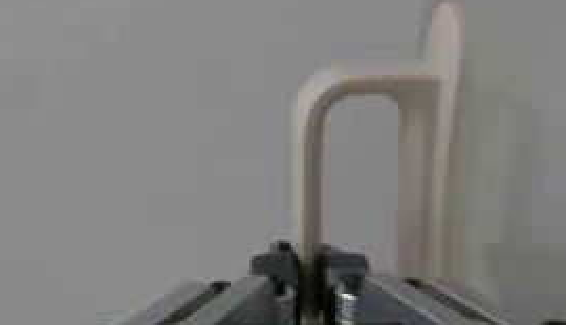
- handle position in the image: x=344, y=149
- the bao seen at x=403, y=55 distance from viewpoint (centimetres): not in the image
